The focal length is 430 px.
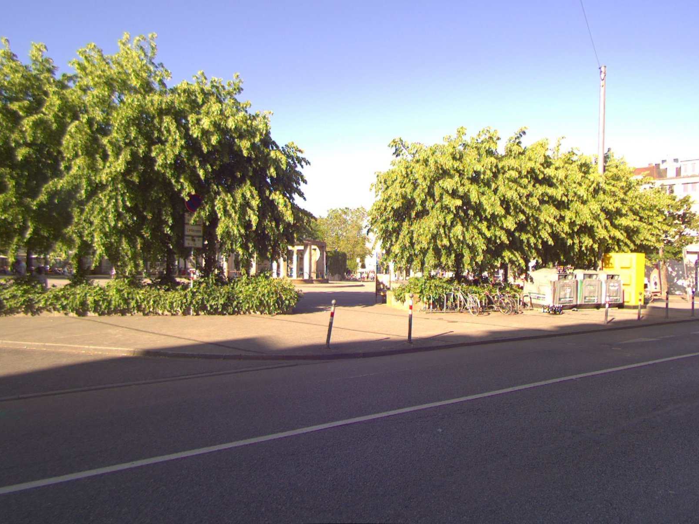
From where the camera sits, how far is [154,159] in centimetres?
1213

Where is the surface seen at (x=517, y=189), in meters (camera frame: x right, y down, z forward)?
(6.34, -2.64, 16.24)

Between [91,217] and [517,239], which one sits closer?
[91,217]

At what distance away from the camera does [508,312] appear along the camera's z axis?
15169 mm

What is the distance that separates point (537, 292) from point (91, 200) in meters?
15.9

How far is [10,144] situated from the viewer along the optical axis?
38.9 feet

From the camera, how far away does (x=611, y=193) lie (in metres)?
20.8

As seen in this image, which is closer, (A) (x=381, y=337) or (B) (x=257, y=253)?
(A) (x=381, y=337)

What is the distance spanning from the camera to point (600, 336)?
1065cm

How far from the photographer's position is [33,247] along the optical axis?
12.8m

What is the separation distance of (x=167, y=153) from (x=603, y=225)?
62.2 ft

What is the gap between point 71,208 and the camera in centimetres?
1208

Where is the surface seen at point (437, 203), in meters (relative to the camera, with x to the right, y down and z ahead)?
(3.22, -2.05, 15.61)

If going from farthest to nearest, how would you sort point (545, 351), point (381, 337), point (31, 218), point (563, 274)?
1. point (563, 274)
2. point (31, 218)
3. point (381, 337)
4. point (545, 351)

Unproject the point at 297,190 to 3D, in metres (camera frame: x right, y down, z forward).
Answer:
(-1.84, -2.45, 15.29)

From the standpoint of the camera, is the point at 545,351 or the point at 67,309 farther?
the point at 67,309

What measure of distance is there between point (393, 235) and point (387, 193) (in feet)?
5.36

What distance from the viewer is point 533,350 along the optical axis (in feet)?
28.0

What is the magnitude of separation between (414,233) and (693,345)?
8908mm

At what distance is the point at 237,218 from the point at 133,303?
155 inches

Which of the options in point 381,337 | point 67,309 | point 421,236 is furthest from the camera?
point 421,236

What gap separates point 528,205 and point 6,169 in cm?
1721

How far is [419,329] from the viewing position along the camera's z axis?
36.5 feet
